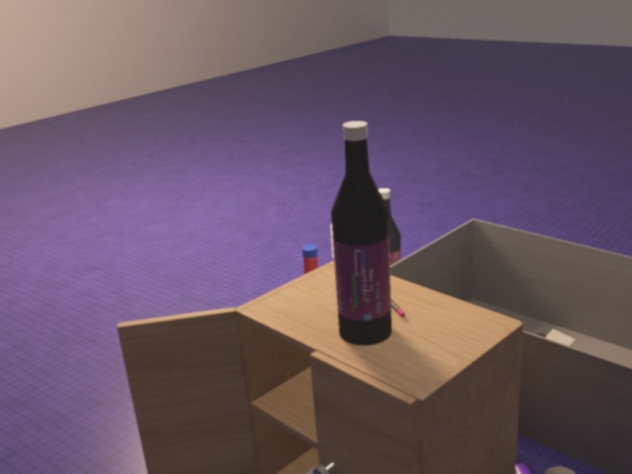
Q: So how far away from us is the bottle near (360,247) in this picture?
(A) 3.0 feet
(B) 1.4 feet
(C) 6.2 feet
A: (A) 3.0 feet
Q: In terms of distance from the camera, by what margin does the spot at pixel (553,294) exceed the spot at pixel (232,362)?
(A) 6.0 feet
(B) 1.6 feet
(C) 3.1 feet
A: (B) 1.6 feet
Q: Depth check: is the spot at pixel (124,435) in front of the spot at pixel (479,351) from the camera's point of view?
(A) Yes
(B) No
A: (B) No
